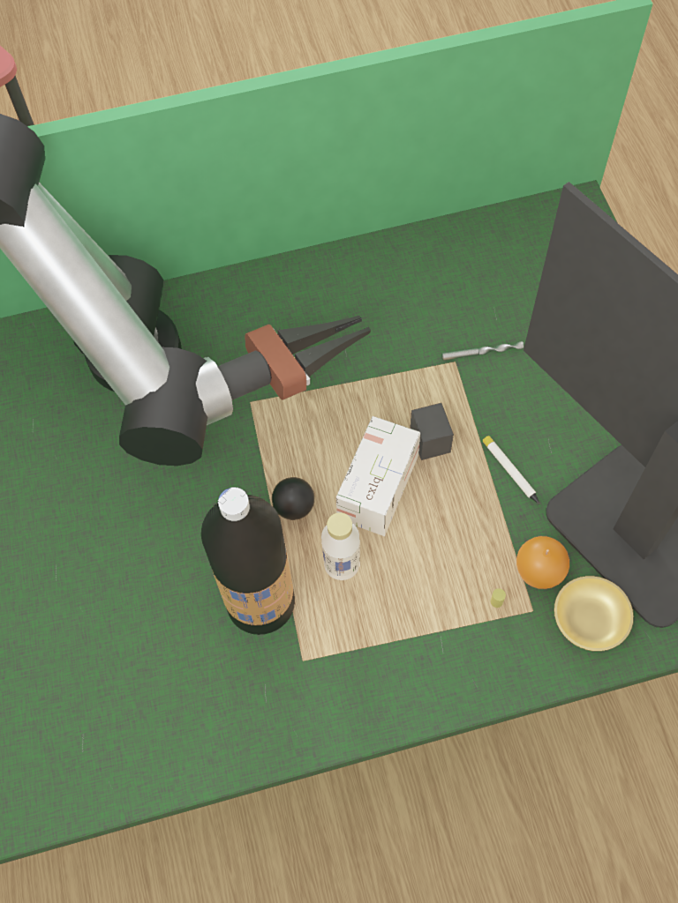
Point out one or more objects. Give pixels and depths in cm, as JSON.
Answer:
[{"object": "box", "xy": [378, 475], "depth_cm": 135.4}, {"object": "monitor", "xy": [627, 387], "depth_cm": 119.9}]

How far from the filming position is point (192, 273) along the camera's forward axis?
5.227ft

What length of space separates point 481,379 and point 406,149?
0.340 meters

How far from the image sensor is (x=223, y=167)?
55.78 inches

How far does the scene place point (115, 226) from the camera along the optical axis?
4.791 ft

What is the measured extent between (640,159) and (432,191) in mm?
1269

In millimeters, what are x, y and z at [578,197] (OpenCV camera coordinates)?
(242, -257, 1066)

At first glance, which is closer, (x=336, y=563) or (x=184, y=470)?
(x=336, y=563)

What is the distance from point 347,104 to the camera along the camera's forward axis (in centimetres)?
137.8

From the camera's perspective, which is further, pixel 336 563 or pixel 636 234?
pixel 636 234

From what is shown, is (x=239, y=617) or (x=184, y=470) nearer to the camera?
(x=239, y=617)

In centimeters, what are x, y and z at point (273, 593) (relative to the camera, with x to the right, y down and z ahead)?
(-7.6, 16.4, 122.2)

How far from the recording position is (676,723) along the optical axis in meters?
2.001

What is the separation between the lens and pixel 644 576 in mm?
1347

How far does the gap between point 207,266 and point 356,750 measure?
0.746 metres

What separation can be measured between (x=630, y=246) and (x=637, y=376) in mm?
179

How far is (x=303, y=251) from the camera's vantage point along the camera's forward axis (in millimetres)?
1607

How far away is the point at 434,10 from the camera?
113.96 inches
